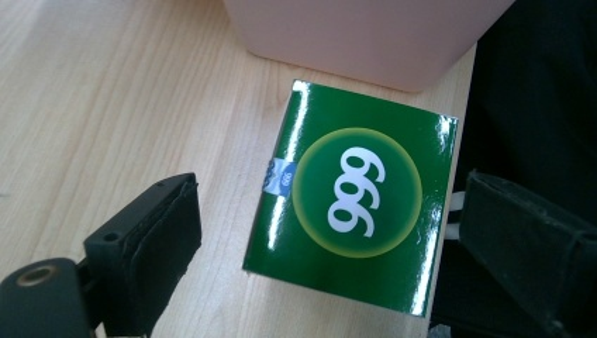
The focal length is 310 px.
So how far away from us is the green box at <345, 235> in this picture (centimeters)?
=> 12.5 centimeters.
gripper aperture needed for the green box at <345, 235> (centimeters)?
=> 7.6 centimeters.
